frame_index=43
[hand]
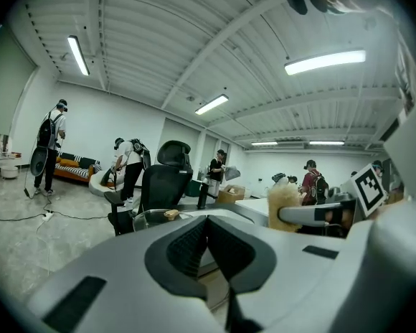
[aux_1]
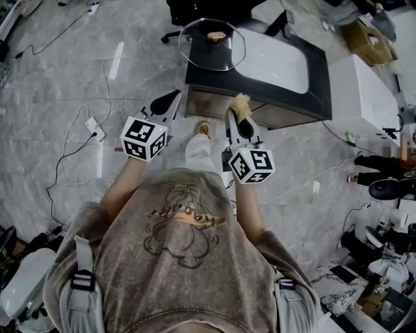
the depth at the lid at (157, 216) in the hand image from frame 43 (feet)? The lid at (157, 216) in the hand image from frame 43 sits about 1.6 feet away.
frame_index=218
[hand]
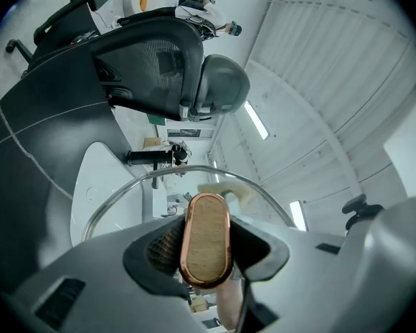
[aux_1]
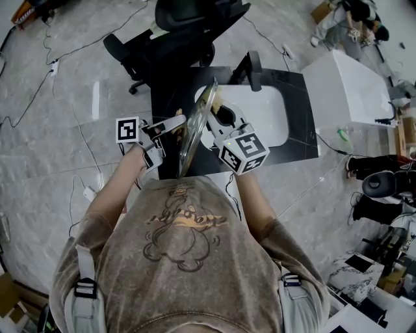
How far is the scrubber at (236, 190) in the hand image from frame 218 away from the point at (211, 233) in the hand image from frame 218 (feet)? About 0.3 feet.
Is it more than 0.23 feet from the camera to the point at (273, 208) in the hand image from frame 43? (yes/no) yes
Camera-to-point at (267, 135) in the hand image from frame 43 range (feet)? Its depth is about 12.2 feet.
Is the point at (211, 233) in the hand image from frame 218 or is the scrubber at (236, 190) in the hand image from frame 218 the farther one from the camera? The scrubber at (236, 190) in the hand image from frame 218 is deeper.
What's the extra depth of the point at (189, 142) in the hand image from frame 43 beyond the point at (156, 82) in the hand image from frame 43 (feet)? Depth difference is 7.0 feet.
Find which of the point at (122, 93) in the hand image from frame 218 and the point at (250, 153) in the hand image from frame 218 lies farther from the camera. That would be the point at (250, 153) in the hand image from frame 218.
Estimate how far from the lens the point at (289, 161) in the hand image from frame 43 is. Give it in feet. I'd say 12.2 feet.
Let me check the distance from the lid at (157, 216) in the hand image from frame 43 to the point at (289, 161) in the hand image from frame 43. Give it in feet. That's roughly 15.7 feet.
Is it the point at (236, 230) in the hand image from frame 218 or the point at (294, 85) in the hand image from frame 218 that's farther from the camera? My answer is the point at (294, 85) in the hand image from frame 218.
